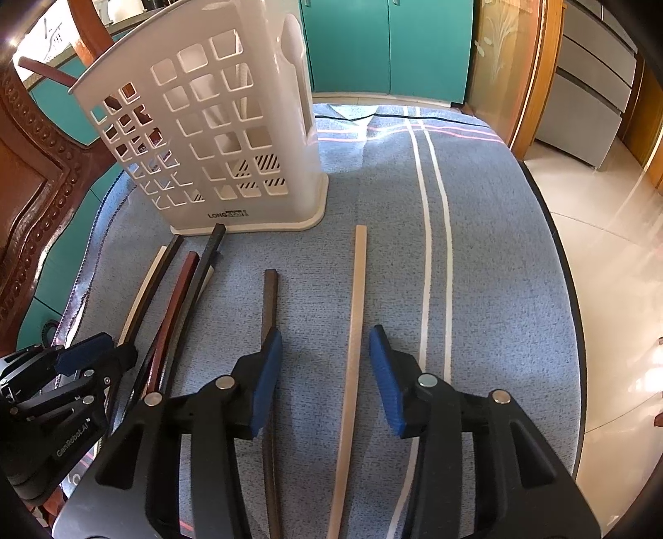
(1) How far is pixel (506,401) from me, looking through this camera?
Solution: Maybe 0.060 m.
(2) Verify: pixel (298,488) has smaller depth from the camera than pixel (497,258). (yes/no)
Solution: yes
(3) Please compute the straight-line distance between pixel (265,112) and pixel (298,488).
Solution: Somewhere around 0.178 m.
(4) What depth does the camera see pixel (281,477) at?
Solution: About 0.091 m.
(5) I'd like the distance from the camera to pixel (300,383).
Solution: 0.117 m.
